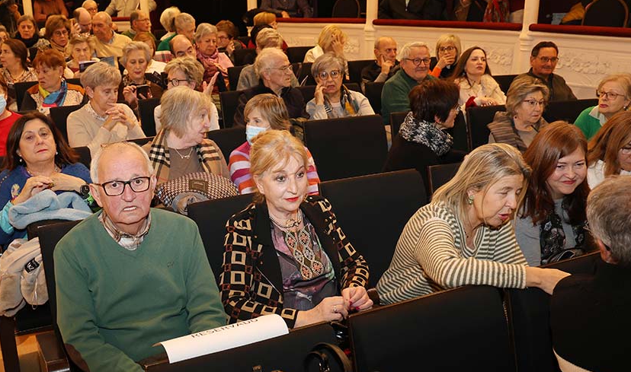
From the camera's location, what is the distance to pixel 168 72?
4561mm

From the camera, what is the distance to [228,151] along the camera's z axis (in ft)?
11.9

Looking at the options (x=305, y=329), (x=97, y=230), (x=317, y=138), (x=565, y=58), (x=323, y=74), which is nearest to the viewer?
(x=305, y=329)

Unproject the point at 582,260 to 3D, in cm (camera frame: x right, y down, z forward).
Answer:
(80, 23, 211)

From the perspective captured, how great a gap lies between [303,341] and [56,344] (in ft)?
3.08

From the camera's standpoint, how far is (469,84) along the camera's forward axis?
5.17 meters

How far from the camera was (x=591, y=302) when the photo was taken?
5.38 feet

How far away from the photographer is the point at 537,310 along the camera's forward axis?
1.97 m

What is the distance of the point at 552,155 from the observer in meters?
2.69

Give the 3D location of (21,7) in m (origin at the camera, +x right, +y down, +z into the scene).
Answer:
(-5.88, -3.57, 13.39)

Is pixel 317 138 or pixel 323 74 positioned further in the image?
pixel 323 74

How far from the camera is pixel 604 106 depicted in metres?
4.16

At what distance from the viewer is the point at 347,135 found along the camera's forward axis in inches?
154

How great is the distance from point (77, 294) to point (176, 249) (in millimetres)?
319

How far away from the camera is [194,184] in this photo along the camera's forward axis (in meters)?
3.02

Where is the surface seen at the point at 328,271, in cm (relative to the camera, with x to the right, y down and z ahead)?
(4, 30, 241)

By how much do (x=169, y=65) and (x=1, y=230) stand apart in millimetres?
2217

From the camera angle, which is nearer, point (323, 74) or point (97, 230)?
point (97, 230)

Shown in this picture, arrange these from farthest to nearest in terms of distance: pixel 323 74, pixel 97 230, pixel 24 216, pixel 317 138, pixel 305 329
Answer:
pixel 323 74 > pixel 317 138 > pixel 24 216 > pixel 97 230 > pixel 305 329

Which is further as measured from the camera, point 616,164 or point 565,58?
point 565,58

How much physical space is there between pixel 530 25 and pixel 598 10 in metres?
0.63

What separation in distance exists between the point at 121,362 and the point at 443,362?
2.91 feet

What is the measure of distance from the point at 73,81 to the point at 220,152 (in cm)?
244
